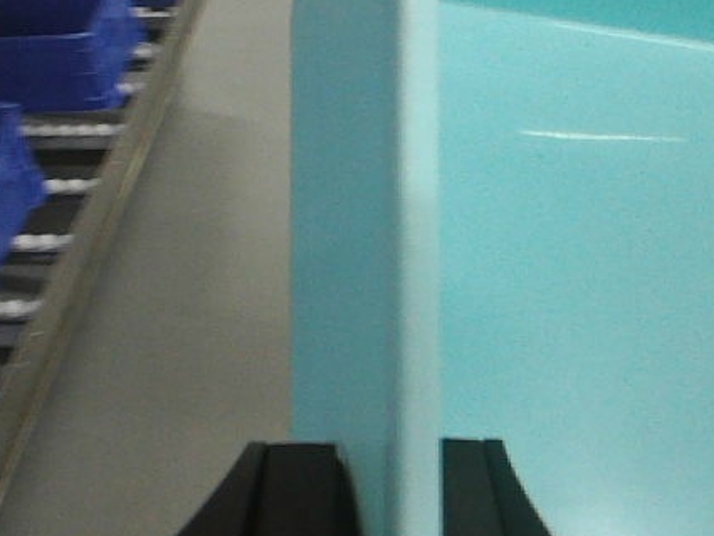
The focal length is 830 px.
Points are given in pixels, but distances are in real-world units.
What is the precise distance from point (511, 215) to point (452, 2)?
0.202 feet

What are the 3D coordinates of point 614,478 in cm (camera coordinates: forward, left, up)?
(21.1, -6.5, -5.3)

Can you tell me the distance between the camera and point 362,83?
0.455 ft

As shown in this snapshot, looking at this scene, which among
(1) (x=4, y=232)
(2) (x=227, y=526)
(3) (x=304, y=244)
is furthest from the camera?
(1) (x=4, y=232)

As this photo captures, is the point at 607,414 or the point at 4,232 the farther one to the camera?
the point at 4,232

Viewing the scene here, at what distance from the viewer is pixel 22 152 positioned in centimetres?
116.6

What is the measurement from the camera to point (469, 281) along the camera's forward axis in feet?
0.78

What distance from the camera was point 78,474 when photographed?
44.69 inches

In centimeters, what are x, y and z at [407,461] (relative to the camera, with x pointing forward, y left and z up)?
(9.2, -0.6, -2.1)

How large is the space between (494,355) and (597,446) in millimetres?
35

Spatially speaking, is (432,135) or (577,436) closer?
(432,135)

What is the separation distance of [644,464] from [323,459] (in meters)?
0.13

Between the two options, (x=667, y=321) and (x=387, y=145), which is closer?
(x=387, y=145)

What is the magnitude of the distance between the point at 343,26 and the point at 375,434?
0.09m

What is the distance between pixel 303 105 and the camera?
0.21 meters

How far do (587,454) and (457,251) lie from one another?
65mm

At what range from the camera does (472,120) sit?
0.23 metres

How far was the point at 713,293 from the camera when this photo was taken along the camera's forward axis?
0.742ft

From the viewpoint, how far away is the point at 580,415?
0.22 meters

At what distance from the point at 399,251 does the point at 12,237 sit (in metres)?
1.18

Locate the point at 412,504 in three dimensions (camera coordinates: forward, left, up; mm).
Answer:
(88, -6, -25)

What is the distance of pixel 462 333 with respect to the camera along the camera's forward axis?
23.0 cm

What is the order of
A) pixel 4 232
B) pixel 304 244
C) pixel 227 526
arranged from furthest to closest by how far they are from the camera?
pixel 4 232, pixel 304 244, pixel 227 526
